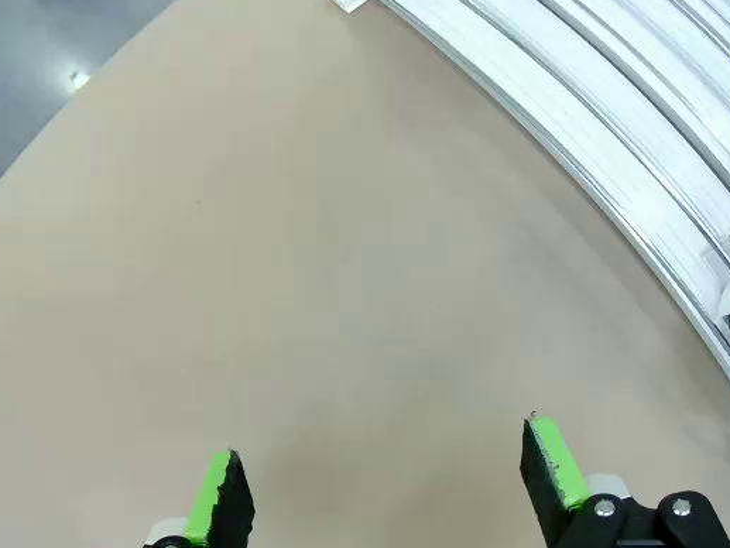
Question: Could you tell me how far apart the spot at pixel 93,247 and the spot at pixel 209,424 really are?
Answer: 13.3 cm.

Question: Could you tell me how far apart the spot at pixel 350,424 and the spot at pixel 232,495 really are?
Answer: 12.5 cm.

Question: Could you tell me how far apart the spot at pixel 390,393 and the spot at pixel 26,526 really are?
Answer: 27.3 cm.

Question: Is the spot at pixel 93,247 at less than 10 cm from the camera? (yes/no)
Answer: No.

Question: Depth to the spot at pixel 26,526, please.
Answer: 26.6 cm.

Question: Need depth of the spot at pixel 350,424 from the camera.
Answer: 24.6 cm.

